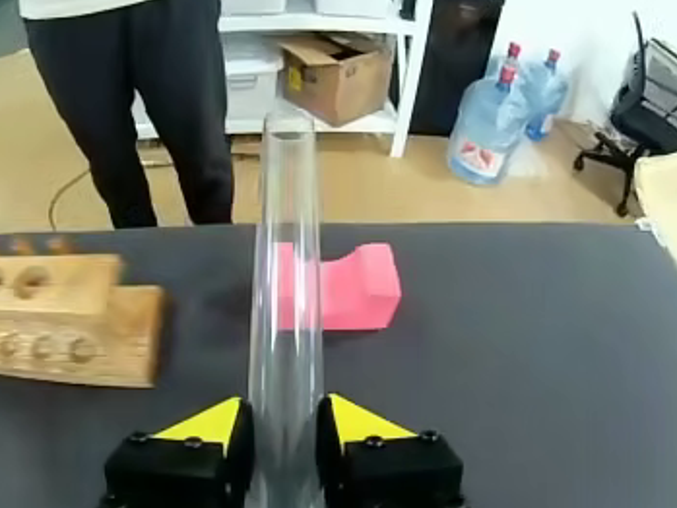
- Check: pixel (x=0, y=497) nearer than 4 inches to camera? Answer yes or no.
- no
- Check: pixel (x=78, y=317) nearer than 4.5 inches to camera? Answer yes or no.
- no
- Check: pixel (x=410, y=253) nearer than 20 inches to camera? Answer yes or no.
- yes
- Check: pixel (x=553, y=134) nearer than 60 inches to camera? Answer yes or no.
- no
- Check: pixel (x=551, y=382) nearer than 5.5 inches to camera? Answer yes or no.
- no
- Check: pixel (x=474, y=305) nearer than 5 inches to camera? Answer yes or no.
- no
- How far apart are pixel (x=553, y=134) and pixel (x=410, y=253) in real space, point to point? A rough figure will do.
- 84 inches
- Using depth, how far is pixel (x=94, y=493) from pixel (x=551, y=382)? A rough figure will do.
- 12 inches
